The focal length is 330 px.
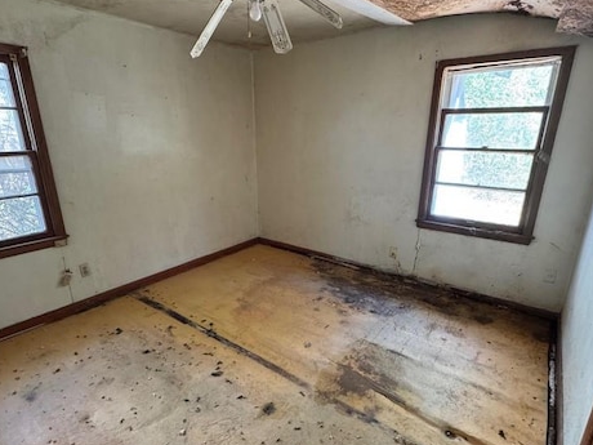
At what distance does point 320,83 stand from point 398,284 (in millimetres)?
2210

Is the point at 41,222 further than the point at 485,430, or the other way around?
the point at 41,222

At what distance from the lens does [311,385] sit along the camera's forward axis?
1980mm

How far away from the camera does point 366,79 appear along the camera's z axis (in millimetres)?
3191

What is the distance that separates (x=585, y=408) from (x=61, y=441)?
2.37 m

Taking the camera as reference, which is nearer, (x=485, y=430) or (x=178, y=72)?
(x=485, y=430)

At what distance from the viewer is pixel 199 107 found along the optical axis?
11.3ft

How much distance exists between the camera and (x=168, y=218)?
3.35 meters

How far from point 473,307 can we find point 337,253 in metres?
1.47

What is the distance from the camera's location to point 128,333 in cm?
246

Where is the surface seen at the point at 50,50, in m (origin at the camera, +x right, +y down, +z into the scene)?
(-1.78, -1.24, 2.40)

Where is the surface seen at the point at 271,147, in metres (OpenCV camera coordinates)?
(-0.31, -0.90, 4.02)

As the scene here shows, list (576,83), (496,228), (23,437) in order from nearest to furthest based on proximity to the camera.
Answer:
(23,437)
(576,83)
(496,228)

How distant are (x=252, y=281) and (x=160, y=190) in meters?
1.28

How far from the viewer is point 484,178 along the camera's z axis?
2.83 metres

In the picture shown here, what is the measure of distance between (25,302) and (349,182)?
9.94ft

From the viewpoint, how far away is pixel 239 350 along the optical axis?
2.29m

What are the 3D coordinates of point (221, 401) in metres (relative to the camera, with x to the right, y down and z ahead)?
(-0.44, 1.04, 1.85)

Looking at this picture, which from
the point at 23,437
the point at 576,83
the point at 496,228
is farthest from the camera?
the point at 496,228

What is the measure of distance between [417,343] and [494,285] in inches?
41.3

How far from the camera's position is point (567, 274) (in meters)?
2.56

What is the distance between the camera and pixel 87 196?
107 inches
